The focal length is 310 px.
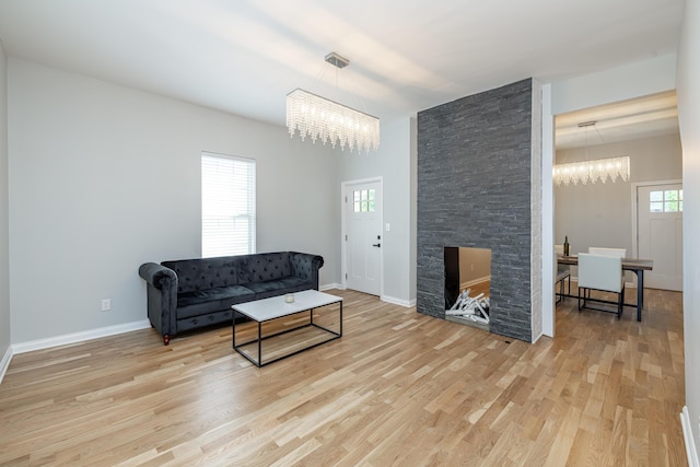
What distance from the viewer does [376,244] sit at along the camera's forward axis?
17.0 ft

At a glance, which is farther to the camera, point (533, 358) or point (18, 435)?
point (533, 358)

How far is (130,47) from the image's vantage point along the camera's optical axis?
2.75 metres

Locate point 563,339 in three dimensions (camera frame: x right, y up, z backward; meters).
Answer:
(2.34, -1.16, -3.41)

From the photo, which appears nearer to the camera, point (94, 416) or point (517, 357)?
point (94, 416)

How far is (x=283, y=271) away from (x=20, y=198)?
9.60ft

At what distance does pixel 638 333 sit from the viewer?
355 cm

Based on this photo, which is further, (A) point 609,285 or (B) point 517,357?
(A) point 609,285

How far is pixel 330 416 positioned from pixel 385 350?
115 centimetres

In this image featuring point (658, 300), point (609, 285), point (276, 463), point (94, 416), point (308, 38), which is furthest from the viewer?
point (658, 300)

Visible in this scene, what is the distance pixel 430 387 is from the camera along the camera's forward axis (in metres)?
2.44

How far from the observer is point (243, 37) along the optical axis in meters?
2.59

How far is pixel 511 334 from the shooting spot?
3.47 m

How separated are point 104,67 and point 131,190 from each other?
1270mm

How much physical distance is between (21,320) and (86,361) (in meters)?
0.86

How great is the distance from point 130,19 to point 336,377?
3.24 m

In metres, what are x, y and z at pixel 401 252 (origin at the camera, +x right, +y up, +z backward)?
(0.78, -0.28, -4.70)

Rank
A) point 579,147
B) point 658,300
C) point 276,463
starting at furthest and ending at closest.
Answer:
point 579,147
point 658,300
point 276,463

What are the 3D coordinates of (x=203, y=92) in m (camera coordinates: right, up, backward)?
(-1.72, 1.67, -3.67)

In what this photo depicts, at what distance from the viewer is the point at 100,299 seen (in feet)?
11.2

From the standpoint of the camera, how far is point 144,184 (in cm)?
370

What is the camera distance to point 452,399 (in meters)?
2.28

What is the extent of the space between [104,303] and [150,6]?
2.99 m
